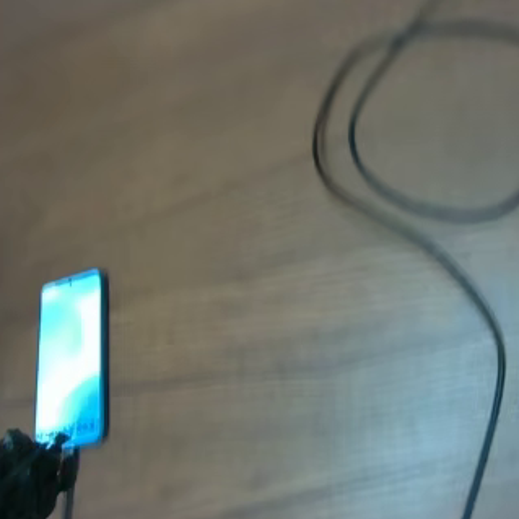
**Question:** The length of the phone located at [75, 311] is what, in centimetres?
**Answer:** 16.0 centimetres

